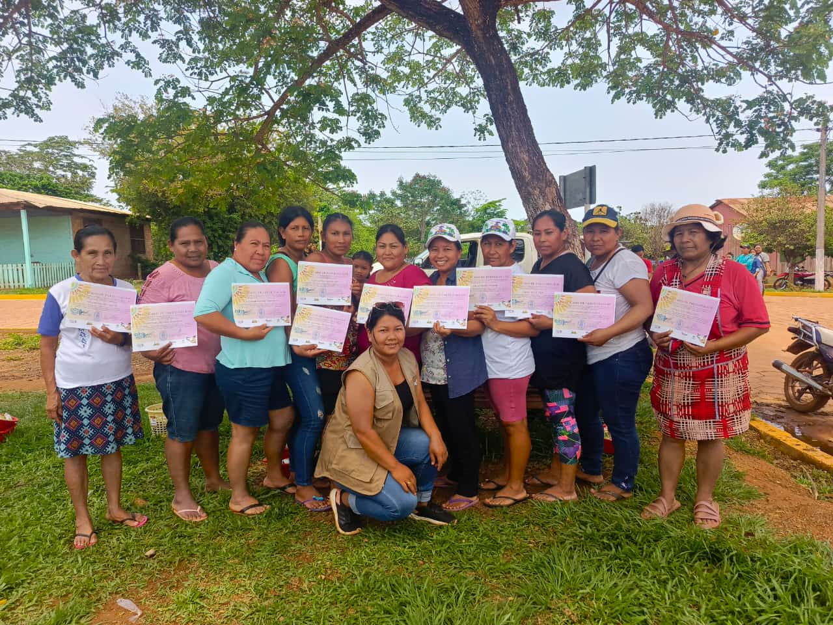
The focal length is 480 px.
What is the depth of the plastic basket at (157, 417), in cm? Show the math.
Edge pixels: (152, 404), (162, 436)
Actual size ~ 31.6 cm
Apparent size = sqrt((162 - 152)**2 + (436 - 404)**2) = 34 px
Distance from the camera = focal length * actual size / apparent size = 480 * 31.6 / 34 = 446.1 cm
